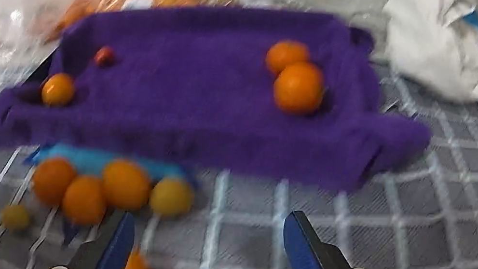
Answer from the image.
Input: How wide does the hand have to open to take the yellowish fruit at (171, 195) (cm)?
Output: The yellowish fruit at (171, 195): about 2.9 cm.
Input: Need depth of the yellowish fruit at (171, 195) from the camera. I need it in cm.
Output: The depth is 18.8 cm.
Input: need distance the purple cloth at (184, 93) to the yellowish fruit at (171, 195)
I need it in cm.
Output: 12.1 cm or so.
Input: How far back from the lens is the orange at (299, 87) (cm)?
Output: Depth: 22.2 cm.
Input: Let me know the depth of the purple cloth at (184, 93). I need it in cm.
Output: Roughly 27.9 cm from the viewpoint.
